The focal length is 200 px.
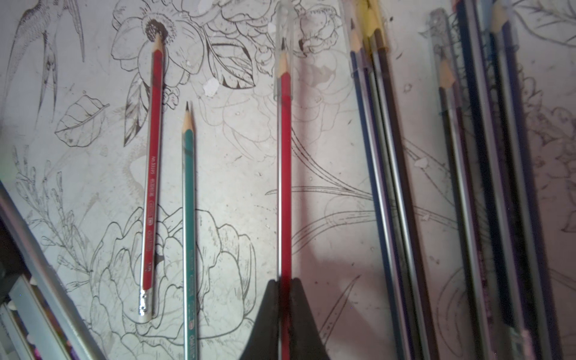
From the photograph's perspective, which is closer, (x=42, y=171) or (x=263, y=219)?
(x=263, y=219)

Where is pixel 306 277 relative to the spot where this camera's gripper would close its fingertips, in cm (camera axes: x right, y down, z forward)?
(1.2, 0.0, 1.4)

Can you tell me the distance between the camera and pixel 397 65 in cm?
10.7

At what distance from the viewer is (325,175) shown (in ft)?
0.365

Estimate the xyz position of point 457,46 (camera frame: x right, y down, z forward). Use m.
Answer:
(0.087, -0.060, 0.101)

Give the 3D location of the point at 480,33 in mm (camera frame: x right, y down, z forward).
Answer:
(92, -62, 94)

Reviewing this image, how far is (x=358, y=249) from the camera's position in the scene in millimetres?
104

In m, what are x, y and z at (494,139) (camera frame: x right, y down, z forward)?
(0.093, -0.015, 0.088)

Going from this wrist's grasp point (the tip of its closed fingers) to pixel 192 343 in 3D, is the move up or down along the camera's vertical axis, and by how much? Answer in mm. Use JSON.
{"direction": "down", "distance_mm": 40}

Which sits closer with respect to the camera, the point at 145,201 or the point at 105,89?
the point at 145,201

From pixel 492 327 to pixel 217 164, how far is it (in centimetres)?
15.2

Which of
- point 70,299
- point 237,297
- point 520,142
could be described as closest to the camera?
point 520,142

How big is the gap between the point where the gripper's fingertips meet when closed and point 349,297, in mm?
35

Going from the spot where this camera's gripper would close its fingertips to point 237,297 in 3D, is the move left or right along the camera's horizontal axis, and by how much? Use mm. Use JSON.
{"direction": "left", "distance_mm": 27}

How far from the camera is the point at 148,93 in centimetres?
14.7

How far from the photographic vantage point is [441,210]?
0.318 ft

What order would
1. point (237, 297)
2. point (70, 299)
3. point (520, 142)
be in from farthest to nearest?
point (70, 299), point (237, 297), point (520, 142)

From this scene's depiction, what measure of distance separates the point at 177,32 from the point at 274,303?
0.173 metres

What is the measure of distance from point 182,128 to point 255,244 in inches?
3.24

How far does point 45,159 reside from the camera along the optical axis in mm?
170

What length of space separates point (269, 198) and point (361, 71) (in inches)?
3.17

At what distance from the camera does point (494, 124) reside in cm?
8.9

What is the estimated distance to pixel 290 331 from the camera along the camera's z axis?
0.241 feet

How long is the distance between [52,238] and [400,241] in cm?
24.8

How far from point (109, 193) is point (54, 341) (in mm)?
110

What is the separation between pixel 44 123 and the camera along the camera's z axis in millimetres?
173

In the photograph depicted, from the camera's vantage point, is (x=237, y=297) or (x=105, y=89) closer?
(x=237, y=297)
